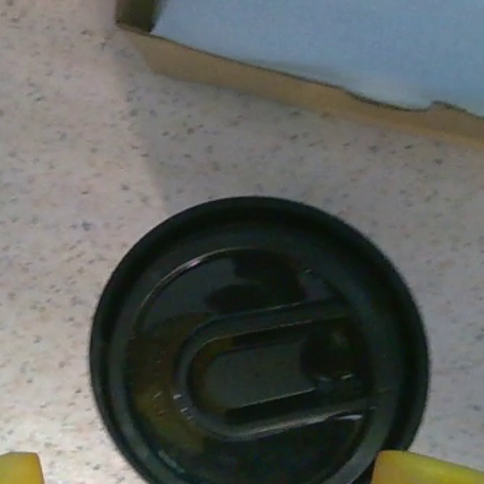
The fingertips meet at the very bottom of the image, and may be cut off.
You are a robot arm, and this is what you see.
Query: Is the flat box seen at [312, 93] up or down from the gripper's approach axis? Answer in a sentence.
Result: Move up.
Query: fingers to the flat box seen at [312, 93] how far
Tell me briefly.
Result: Roughly 167mm.
